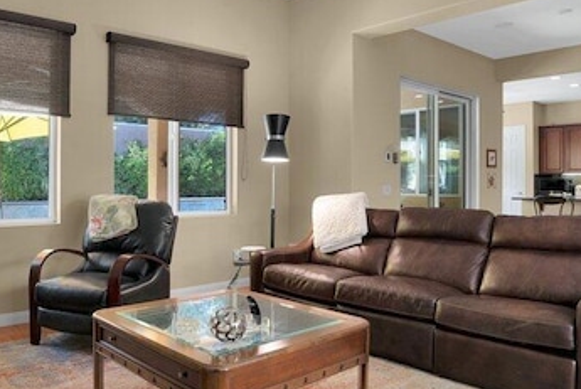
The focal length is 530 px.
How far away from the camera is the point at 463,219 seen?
4.02m

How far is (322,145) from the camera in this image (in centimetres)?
583

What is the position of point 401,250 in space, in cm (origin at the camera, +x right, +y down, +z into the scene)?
(80, 42, 416)

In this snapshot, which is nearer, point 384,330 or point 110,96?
point 384,330

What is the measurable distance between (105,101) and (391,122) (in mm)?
3161

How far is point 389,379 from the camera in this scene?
320 cm

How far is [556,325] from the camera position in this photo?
290 centimetres

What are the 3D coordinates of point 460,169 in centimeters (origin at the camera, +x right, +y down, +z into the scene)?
(224, -34, 770)

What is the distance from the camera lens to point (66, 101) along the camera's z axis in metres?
4.14

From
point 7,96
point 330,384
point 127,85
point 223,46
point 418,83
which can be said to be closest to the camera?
point 330,384

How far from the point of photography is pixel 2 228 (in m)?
3.83

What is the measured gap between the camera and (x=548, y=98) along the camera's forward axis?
11.4m

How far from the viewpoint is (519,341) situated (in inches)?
118

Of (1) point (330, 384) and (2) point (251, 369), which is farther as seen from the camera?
(1) point (330, 384)

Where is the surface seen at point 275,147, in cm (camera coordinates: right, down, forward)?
(-17, -46, 518)

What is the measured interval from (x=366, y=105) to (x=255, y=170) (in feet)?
4.41

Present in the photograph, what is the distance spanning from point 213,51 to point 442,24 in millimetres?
2758

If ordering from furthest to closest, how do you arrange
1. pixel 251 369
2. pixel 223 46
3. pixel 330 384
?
pixel 223 46 > pixel 330 384 > pixel 251 369

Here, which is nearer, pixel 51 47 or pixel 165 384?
pixel 165 384

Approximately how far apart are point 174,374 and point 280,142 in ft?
11.1

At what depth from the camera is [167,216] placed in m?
4.02

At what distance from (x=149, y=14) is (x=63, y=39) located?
943 mm

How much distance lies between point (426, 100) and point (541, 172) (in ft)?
19.3
